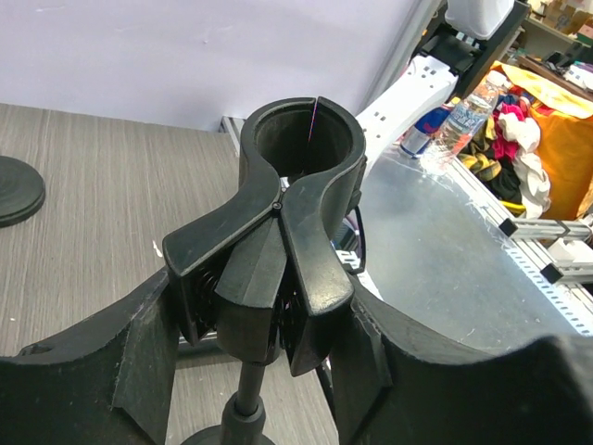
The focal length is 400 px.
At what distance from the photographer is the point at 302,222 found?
0.116 m

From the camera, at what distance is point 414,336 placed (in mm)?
81

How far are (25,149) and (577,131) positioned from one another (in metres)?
1.360

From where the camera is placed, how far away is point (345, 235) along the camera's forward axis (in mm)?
595

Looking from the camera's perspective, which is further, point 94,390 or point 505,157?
point 505,157

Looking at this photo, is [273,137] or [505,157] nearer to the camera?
[273,137]

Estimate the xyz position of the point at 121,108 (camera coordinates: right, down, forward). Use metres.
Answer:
(-0.297, -0.193, 0.655)

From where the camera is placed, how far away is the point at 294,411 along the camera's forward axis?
38.8cm

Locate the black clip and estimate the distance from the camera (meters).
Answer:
(297, 139), 0.164 meters

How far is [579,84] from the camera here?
2.311 meters

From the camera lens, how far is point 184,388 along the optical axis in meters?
0.360

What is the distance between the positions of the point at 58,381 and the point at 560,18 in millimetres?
4825

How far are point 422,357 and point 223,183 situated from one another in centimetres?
56.5

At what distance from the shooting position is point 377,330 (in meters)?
0.086

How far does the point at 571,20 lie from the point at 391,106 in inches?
168.48

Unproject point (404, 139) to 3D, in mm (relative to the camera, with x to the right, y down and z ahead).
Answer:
(235, -183, 907)

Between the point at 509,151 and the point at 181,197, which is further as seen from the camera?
the point at 509,151

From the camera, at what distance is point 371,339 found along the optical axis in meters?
0.084
